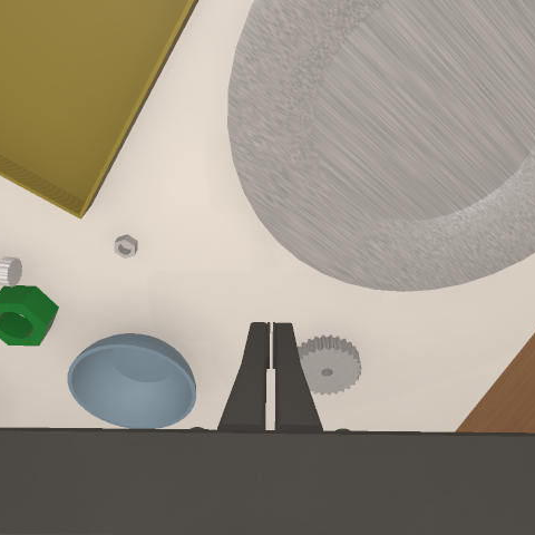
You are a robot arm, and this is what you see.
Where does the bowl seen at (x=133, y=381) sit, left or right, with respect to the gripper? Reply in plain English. My answer: left.
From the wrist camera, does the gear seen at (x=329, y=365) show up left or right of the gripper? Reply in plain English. Right!
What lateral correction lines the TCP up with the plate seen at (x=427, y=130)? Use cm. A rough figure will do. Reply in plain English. Just about 8 centimetres right.
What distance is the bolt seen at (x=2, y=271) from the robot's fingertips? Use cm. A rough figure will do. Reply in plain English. roughly 21 centimetres
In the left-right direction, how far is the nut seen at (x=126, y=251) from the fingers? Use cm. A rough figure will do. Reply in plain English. 10 centimetres left to line up with the nut seen at (x=126, y=251).
